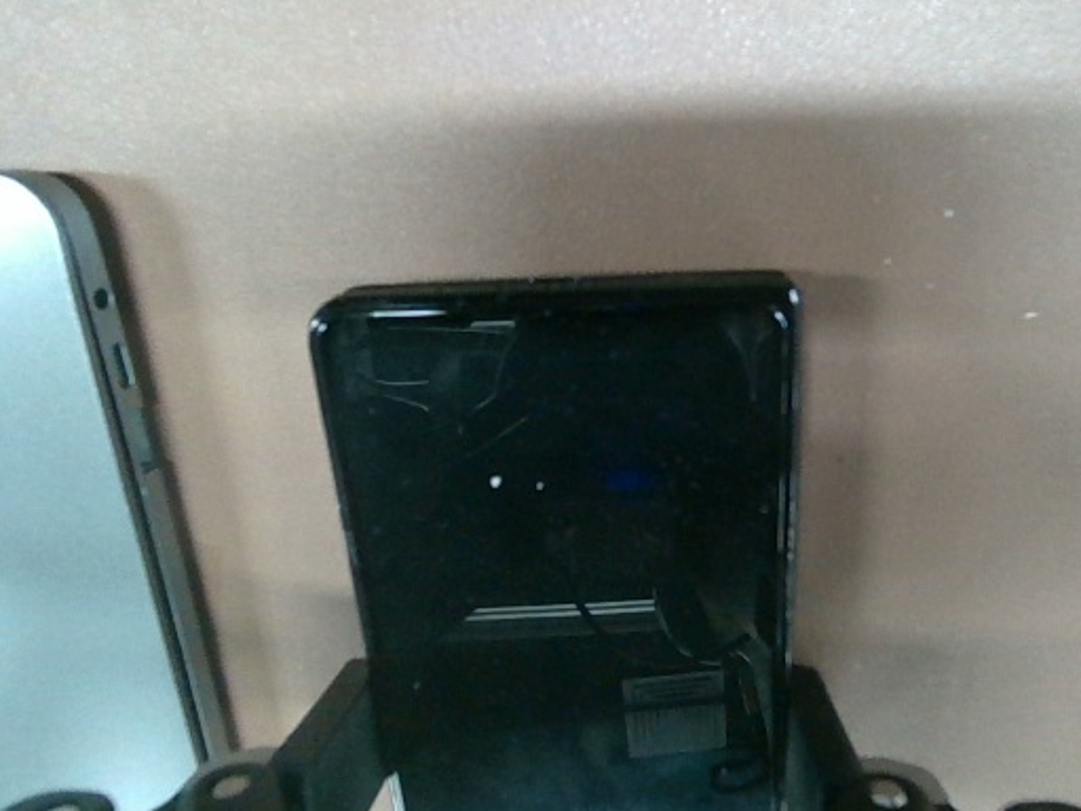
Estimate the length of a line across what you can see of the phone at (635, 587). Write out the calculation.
Actual size ~ 6.7 cm
Edges: (357, 587), (788, 587)
Apparent size = 788 - 357 = 431 px
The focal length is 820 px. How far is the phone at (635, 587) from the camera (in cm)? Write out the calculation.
Depth = focal length * actual size / apparent size = 820 * 6.7 / 431 = 12.7 cm
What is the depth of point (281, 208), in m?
0.13
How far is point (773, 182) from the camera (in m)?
0.12
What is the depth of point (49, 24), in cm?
12.9
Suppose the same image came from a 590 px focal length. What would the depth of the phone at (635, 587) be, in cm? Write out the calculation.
Depth = focal length * actual size / apparent size = 590 * 6.7 / 431 = 9.2 cm
